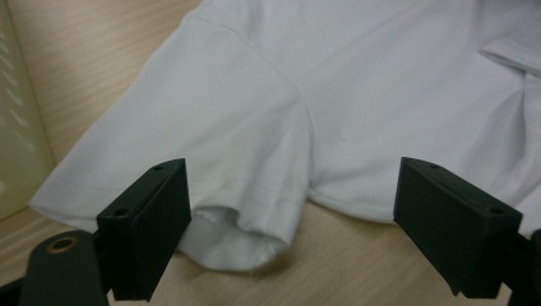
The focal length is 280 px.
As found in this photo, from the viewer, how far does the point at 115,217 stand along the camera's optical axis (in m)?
0.061

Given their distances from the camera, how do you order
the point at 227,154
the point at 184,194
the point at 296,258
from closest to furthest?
the point at 184,194, the point at 296,258, the point at 227,154

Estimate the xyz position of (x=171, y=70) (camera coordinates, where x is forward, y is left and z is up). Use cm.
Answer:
(16.9, 6.1, 5.0)

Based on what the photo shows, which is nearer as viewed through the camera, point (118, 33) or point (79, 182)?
point (79, 182)

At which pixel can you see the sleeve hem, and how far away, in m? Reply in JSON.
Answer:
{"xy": [246, 221], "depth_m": 0.116}

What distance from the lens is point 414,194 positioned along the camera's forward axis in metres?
0.084

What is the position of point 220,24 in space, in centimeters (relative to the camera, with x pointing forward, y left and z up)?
(19.4, 3.5, 9.0)

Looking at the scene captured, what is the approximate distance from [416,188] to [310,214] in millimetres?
51

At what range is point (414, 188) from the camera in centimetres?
8.4

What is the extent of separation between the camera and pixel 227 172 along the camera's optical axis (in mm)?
131

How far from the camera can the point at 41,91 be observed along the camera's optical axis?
0.162m

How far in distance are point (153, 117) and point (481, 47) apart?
8.23 inches

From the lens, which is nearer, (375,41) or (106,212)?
(106,212)

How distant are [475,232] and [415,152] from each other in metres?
0.084

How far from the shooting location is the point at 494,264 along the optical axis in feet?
0.208

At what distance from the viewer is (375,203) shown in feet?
0.405

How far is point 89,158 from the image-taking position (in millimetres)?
135

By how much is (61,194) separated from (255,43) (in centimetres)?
13.6
